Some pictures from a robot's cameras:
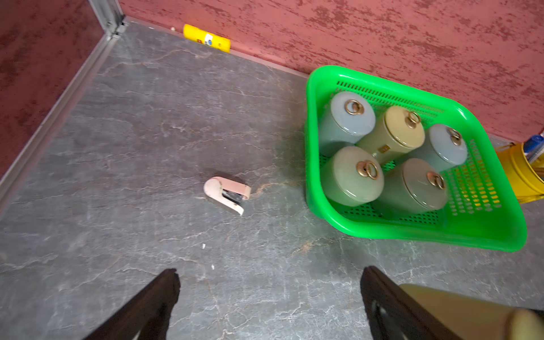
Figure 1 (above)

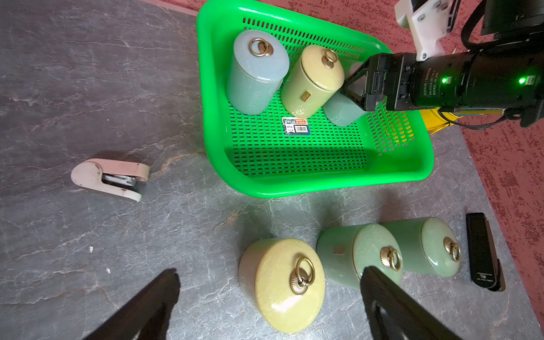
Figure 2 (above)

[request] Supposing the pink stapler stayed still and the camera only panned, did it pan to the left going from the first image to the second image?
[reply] no
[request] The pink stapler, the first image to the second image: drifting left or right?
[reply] left
